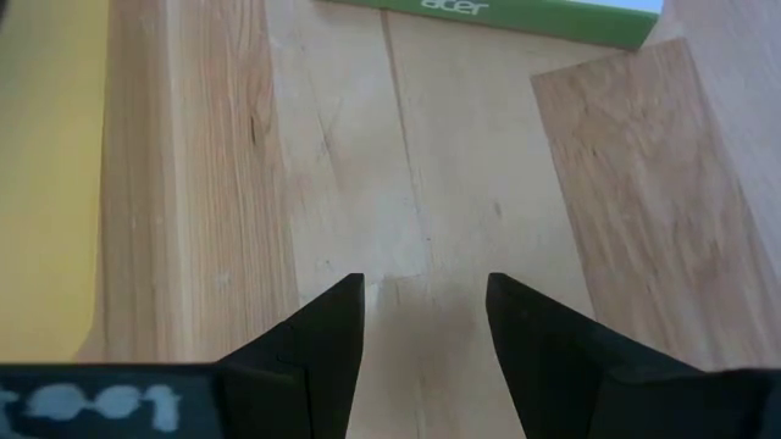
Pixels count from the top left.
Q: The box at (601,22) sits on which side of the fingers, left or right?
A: right
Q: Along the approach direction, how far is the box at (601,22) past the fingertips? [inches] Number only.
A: 1.4
